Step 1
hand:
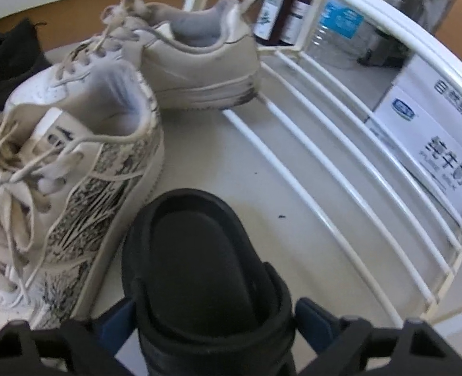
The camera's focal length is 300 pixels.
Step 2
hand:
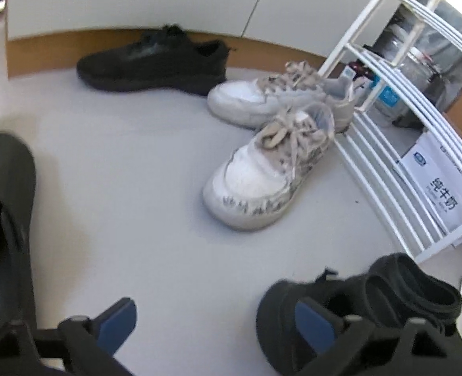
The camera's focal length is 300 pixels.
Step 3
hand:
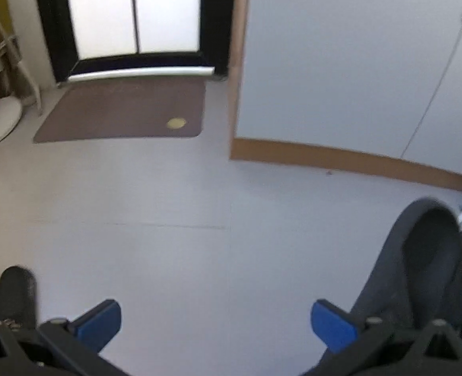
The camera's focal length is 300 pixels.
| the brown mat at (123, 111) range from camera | 0.946 meters. |
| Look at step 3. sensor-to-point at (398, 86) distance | 0.606 meters. |
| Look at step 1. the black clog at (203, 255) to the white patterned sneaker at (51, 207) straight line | 0.093 meters. |
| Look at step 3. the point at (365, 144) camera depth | 0.742 meters. |
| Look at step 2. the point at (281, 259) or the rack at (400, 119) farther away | The rack at (400, 119). |
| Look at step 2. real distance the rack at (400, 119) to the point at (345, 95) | 0.598 meters. |
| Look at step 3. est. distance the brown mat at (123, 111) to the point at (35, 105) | 0.434 meters. |
